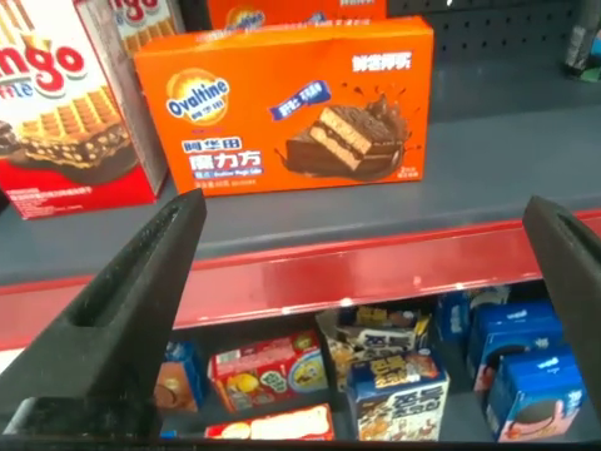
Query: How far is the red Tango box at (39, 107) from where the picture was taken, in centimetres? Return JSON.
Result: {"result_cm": 26.1}
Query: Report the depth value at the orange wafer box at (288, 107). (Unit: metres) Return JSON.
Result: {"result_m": 0.258}
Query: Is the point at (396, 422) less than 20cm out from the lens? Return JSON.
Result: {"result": false}
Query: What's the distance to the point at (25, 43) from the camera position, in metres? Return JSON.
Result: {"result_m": 0.238}
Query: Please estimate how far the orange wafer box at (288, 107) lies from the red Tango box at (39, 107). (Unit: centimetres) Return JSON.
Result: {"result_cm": 15.0}
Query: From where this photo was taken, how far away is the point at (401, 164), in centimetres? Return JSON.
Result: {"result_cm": 28.0}
